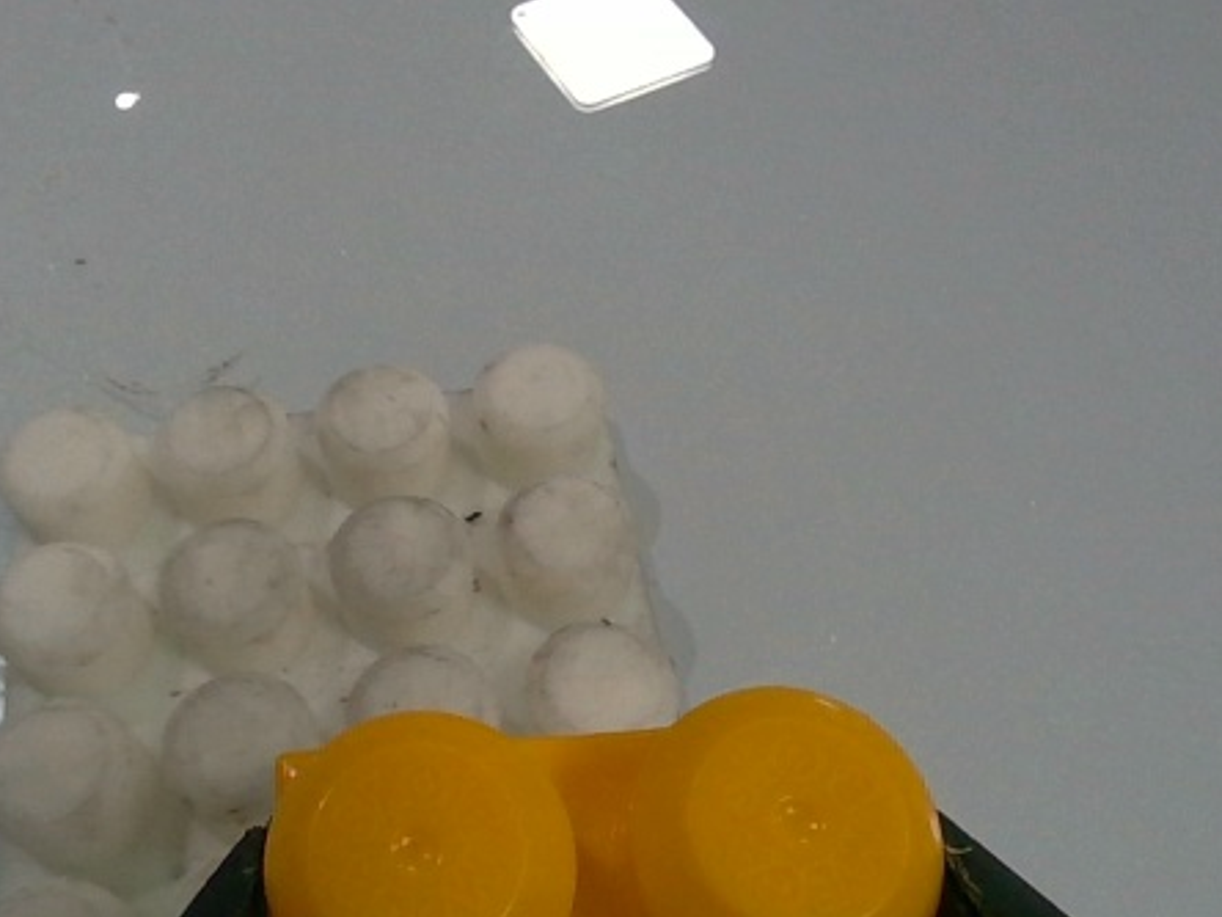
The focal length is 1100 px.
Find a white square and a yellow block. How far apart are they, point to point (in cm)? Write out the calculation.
White square: at (606, 37), depth: about 31.6 cm
Yellow block: at (491, 896), depth: about 8.3 cm
Difference in the image plane: about 18.5 cm
Depth difference = 31.6 - 8.3 = 23.3 cm
Straight-line distance = sqrt(difference in the image plane^2 + depth difference^2) = sqrt(18.5^2 + 23.3^2) = 29.8 cm
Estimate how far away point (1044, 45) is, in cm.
31.0
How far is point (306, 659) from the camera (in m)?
0.184
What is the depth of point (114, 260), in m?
0.280
